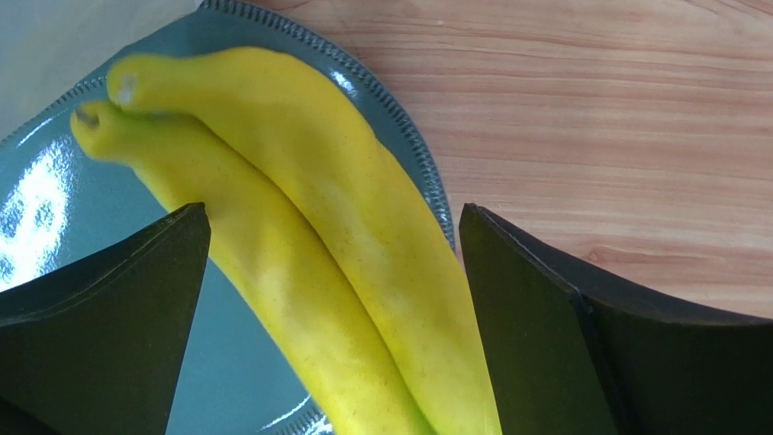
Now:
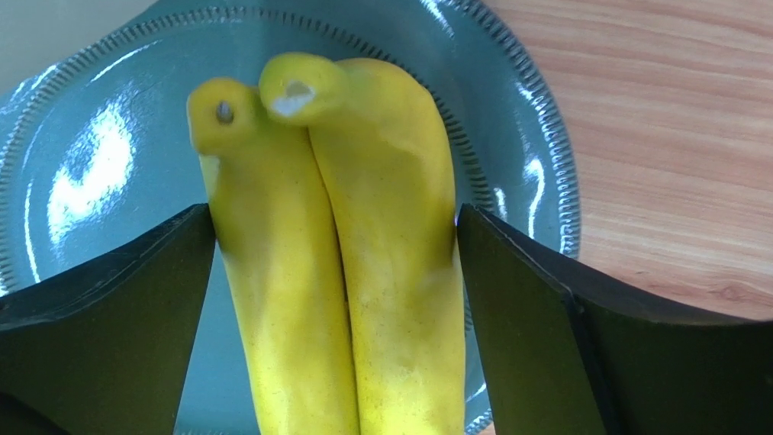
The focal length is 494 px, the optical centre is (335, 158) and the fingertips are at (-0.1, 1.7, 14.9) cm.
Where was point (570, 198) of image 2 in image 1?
[437, 186]
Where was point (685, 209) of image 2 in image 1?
[541, 190]
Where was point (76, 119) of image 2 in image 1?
[5, 183]
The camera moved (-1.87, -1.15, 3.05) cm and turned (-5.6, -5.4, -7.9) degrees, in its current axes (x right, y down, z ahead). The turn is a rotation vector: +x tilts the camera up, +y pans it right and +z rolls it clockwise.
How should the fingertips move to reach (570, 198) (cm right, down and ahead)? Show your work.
Match in image 1: (437, 186)
Lens distortion: small
Without the rotation = (437, 186) rotated by (5.6, 5.4, 7.9) degrees = (485, 155)
Parallax in x = 485 − 570 = -85 px
Pixels from centre = 485 − 335 = 150 px
Depth = (focal length × move right − pixels from centre × move ahead) ÷ parallax = (494 × (-1.87) − 150 × 3.05) ÷ (-85) = (-923.78 − 457.5) ÷ (-85) = -1381.28 ÷ (-85) = 16.3 cm
Right of the camera = (x − centre x) × depth ÷ focal length = (570 − 335) × 16.3 ÷ 494 = 7.8 cm
Down from the camera = (y − centre y) × depth ÷ focal length = (198 − 158) × 16.3 ÷ 494 = 1.3 cm
From the fingertips = (right, down, depth) − fingertips = (7.8, 1.3, 16.3) − (-0.1, 1.7, 14.9) = (7.9, -0.4, 1.4) cm
Would closing now pinch that exact spot? no
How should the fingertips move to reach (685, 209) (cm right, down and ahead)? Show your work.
Match in image 1: (541, 190)
Lens distortion: small
Without the rotation = (541, 190) rotated by (5.6, 5.4, 7.9) degrees = (593, 175)
Parallax in x = 593 − 685 = -92 px
Pixels from centre = 593 − 335 = 258 px
Depth = (focal length × move right − pixels from centre × move ahead) ÷ parallax = (494 × (-1.87) − 258 × 3.05) ÷ (-92) = (-923.78 − 786.9) ÷ (-92) = -1710.68 ÷ (-92) = 18.6 cm
Right of the camera ≈ 13.4 cm
Down from the camera ≈ 1.9 cm
From the fingertips = (right, down, depth) − fingertips = (13.4, 1.9, 18.6) − (-0.1, 1.7, 14.9) = (13.5, 0.2, 3.7) cm
Would closing now pinch that exact spot? no
